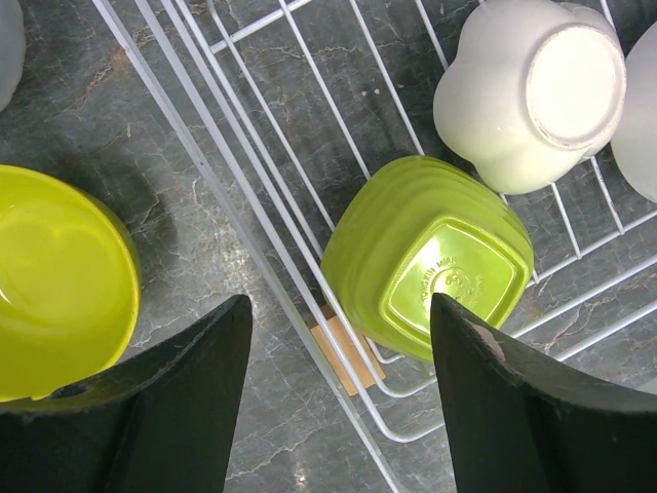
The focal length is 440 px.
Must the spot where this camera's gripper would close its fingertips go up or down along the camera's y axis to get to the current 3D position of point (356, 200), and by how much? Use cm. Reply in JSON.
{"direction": "up", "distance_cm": 4.2}

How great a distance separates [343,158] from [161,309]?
0.138 meters

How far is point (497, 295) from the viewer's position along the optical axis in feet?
0.665

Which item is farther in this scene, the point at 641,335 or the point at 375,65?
the point at 641,335

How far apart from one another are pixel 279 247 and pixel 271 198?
0.028m

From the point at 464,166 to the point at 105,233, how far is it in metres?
0.205

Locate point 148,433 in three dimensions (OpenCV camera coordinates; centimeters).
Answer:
(-2.9, 3.0, 7.2)

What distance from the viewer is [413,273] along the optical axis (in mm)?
194

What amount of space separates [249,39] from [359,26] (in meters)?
0.059

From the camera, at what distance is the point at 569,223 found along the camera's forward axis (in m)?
0.269

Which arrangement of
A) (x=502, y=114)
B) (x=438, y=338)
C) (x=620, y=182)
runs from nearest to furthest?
(x=438, y=338)
(x=502, y=114)
(x=620, y=182)

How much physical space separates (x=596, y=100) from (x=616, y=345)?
18.8cm

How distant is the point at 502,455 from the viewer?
0.080m

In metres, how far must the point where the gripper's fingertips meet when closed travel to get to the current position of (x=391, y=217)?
0.066

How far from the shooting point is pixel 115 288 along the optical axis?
24.8 centimetres

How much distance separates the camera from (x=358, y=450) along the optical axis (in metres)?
0.298

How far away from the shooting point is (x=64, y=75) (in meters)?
0.232

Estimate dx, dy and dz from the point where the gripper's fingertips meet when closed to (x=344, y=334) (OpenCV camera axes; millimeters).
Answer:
(5, 30, 100)

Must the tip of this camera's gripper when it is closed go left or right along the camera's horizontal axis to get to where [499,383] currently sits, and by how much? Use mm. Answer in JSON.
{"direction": "right", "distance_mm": 28}

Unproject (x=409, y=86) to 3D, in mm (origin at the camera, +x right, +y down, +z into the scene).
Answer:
(45, -90, 247)

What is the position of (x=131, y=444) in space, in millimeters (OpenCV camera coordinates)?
(-29, 29, 67)

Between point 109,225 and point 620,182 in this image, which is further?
point 620,182

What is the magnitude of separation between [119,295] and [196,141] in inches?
3.72

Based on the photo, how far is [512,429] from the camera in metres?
0.075

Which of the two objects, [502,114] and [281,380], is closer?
[502,114]

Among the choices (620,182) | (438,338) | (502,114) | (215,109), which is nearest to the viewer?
(438,338)

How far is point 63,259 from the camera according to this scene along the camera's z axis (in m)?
0.244
